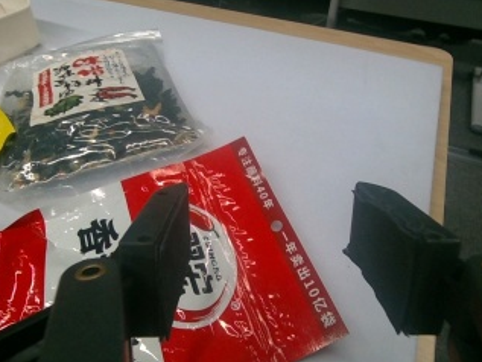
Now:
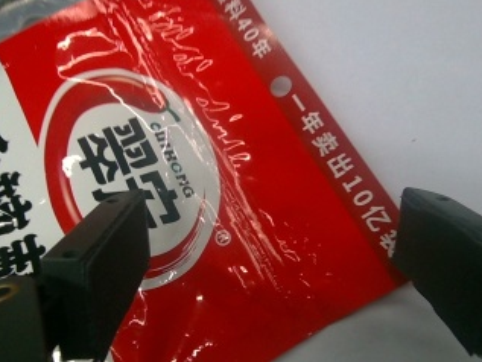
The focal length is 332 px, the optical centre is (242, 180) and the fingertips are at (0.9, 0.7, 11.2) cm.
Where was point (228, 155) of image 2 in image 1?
[243, 260]
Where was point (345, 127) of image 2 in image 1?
[309, 252]
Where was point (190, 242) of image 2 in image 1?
[216, 306]
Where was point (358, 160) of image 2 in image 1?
[313, 271]
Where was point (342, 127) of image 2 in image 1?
[307, 252]
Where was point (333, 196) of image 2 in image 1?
[297, 289]
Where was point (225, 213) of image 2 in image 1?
[238, 292]
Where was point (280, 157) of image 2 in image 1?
[271, 264]
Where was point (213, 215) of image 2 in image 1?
[231, 292]
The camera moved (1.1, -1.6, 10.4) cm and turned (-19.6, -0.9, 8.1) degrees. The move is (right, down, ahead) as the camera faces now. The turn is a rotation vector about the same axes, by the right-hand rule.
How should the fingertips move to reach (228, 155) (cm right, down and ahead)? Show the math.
Match in image 1: (243, 260)
Lens distortion: small
Without the rotation = (243, 260) rotated by (19.6, 0.9, -8.1) degrees = (251, 144)
Shift in x = 251 − 228 = 23 px
Pixels from centre = 251 − 242 = 9 px
Depth = (focal length × move right − pixels from centre × move ahead) ÷ shift = (332 × 1.1 − 9 × 10.4) ÷ 23 = (365.2 − 93.6) ÷ 23 = 271.6 ÷ 23 = 11.8 cm
Right of the camera = (x − centre x) × depth ÷ focal length = (228 − 242) × 11.8 ÷ 332 = -0.5 cm
Down from the camera = (y − centre y) × depth ÷ focal length = (155 − 180) × 11.8 ÷ 332 = -0.9 cm
From the fingertips = (right, down, depth) − fingertips = (-0.5, -0.9, 11.8) − (0.9, 0.7, 11.2) = (-1.4, -1.6, 0.6) cm
Would closing now pinch that exact spot? maybe
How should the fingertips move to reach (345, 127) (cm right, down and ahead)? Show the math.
Match in image 1: (309, 252)
Lens distortion: small
Without the rotation = (309, 252) rotated by (19.6, 0.9, -8.1) degrees = (315, 127)
Shift in x = 315 − 345 = -30 px
Pixels from centre = 315 − 242 = 73 px
Depth = (focal length × move right − pixels from centre × move ahead) ÷ shift = (332 × 1.1 − 73 × 10.4) ÷ (-30) = (365.2 − 759.2) ÷ (-30) = -394 ÷ (-30) = 13.1 cm
Right of the camera = (x − centre x) × depth ÷ focal length = (345 − 242) × 13.1 ÷ 332 = 4.1 cm
Down from the camera = (y − centre y) × depth ÷ focal length = (127 − 180) × 13.1 ÷ 332 = -2.1 cm
From the fingertips = (right, down, depth) − fingertips = (4.1, -2.1, 13.1) − (0.9, 0.7, 11.2) = (3.2, -2.8, 1.9) cm
Would closing now pinch that exact spot? no
